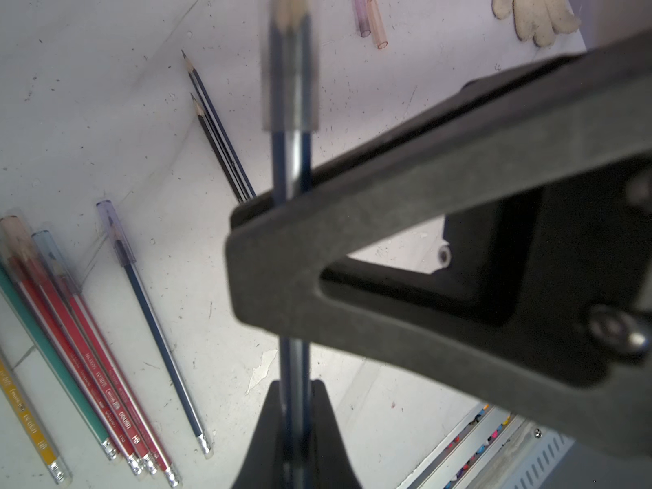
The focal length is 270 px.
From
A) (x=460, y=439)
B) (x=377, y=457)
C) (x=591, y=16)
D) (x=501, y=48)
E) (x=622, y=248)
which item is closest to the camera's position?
(x=622, y=248)

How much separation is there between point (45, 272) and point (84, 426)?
0.345 feet

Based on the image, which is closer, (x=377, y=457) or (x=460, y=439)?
(x=377, y=457)

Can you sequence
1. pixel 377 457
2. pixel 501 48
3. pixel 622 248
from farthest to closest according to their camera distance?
pixel 501 48 > pixel 377 457 > pixel 622 248

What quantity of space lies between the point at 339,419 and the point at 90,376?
20.3 centimetres

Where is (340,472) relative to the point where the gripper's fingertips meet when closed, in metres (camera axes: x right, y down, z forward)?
(0.012, -0.003, -0.034)

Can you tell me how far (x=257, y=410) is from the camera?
0.744 feet

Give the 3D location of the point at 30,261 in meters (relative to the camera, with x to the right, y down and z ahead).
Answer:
(-0.202, 0.011, 0.168)

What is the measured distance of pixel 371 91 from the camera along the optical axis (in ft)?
0.951

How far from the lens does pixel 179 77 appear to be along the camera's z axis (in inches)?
8.47

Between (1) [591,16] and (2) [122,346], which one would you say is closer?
(2) [122,346]

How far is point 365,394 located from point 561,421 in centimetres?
24.1

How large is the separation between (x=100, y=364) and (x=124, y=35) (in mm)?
236

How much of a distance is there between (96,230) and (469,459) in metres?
0.418

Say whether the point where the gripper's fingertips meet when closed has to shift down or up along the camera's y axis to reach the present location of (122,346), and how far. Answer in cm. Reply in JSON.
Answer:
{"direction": "down", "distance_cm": 2.1}

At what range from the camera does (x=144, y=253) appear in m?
0.199

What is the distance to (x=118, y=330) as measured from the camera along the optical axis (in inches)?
7.47

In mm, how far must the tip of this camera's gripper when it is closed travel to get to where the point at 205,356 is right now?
151

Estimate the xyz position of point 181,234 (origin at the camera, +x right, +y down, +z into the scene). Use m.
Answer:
(-0.117, -0.008, 0.210)

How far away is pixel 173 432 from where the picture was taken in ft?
0.660

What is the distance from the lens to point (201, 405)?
8.26 inches

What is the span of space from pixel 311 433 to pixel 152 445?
0.196 metres

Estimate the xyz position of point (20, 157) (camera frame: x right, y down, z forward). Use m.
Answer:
(-0.214, -0.058, 0.171)

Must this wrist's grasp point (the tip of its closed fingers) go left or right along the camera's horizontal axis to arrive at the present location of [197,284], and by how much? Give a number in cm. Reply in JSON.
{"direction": "left", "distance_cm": 9.5}

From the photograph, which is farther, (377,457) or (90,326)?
(377,457)

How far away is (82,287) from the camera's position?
18.2 cm

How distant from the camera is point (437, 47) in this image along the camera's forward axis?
330mm
